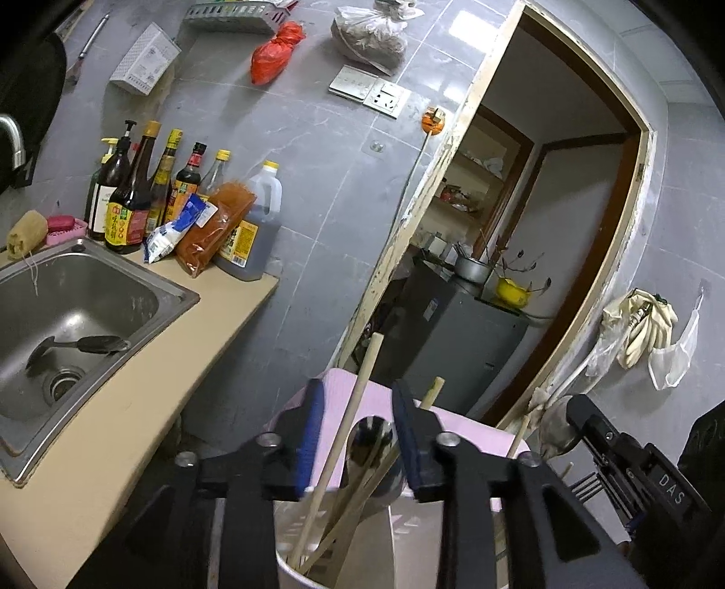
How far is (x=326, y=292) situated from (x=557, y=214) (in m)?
1.390

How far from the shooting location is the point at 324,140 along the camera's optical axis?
52.3 cm

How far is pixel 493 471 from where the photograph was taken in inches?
2.62

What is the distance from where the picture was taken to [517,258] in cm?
146.5

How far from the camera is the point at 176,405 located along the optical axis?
23.3 centimetres

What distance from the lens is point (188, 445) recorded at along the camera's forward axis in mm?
827

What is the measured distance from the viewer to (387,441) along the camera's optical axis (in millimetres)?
130

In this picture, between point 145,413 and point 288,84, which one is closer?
point 145,413

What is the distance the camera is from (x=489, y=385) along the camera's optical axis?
128.1cm

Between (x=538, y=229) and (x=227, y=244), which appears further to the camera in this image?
(x=538, y=229)

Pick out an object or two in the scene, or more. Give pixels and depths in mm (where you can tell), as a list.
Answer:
- metal spoon [368, 446]: 129 mm
- white holder [374, 546]

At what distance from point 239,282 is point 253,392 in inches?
15.48

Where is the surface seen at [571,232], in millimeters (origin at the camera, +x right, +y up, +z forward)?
(1067, 417, 1048)

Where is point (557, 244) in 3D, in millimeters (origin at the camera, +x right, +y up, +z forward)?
(1034, 373, 1147)

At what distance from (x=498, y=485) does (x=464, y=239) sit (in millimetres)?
2102

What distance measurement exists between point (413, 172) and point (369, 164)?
0.329 feet

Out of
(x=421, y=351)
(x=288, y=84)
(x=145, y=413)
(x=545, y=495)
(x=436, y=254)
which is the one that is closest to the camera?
(x=545, y=495)

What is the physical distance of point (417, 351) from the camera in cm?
117.2
